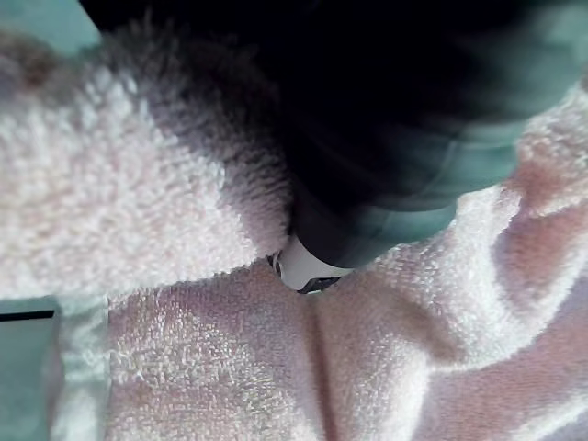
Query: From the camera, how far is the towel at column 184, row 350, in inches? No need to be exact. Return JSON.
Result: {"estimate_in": 4}
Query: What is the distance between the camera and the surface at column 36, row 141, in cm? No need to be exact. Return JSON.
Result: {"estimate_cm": 7}
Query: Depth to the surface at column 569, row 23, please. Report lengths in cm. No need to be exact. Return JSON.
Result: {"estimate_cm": 4}
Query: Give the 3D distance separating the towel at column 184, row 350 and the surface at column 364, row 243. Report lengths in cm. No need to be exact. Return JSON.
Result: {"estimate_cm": 9}
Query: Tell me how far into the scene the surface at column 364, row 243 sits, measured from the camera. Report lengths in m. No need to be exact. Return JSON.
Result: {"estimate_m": 0.07}
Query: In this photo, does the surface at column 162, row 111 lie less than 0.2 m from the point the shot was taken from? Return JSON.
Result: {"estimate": true}
